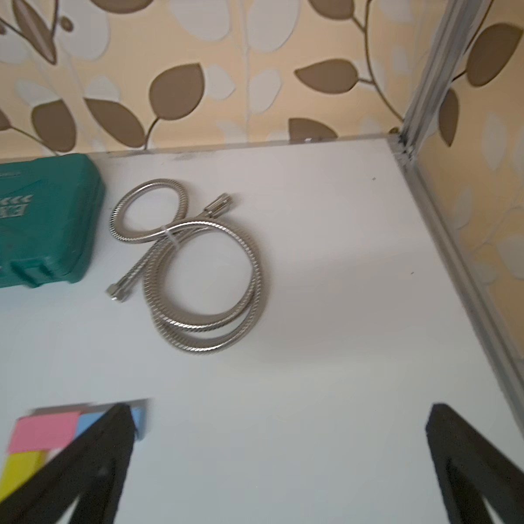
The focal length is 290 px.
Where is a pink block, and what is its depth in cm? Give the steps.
Position in the image: (43, 432)
Edges: (12, 435), (75, 429)
Size in pixels = √((75 − 12)² + (435 − 429)²) = 63 px
Physical size ≈ 6.2 cm
Distance = focal length × physical size / size in pixels = 290 × 6.2 / 63 = 28.5 cm
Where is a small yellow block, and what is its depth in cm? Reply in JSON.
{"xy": [23, 464], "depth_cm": 28.8}
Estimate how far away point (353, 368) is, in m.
0.341
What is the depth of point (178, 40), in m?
0.438
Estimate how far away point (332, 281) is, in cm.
40.2
